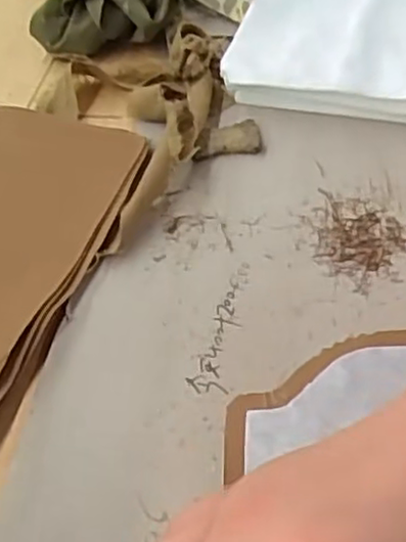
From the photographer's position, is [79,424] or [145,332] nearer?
[79,424]

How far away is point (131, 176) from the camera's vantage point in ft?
1.390

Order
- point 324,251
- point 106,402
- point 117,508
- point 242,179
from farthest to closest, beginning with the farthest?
point 242,179 → point 324,251 → point 106,402 → point 117,508

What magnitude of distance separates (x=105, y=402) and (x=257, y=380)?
7.2cm

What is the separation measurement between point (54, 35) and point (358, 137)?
241 millimetres

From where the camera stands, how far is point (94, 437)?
0.321 m

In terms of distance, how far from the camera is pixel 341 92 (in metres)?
0.435

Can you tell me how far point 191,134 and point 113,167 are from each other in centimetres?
5.5

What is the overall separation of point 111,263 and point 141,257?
17 millimetres

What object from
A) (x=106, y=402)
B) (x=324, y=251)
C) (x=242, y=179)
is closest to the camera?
(x=106, y=402)

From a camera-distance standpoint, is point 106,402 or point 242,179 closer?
point 106,402

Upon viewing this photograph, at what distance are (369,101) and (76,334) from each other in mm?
235

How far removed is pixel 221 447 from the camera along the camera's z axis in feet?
1.022

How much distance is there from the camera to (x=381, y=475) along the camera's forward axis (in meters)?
0.178

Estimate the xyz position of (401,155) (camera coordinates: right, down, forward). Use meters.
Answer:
(0.126, -0.073, 0.429)

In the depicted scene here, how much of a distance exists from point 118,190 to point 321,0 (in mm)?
221

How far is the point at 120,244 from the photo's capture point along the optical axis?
388mm

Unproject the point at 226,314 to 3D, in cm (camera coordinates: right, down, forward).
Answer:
(1.3, 2.2, 36.0)

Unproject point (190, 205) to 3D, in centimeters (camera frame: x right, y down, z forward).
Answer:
(-0.7, -4.0, 41.2)

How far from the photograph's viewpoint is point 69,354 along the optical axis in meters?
0.351

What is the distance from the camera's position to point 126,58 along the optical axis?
49.6 cm

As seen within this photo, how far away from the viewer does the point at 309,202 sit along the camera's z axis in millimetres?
406

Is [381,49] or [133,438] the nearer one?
[133,438]
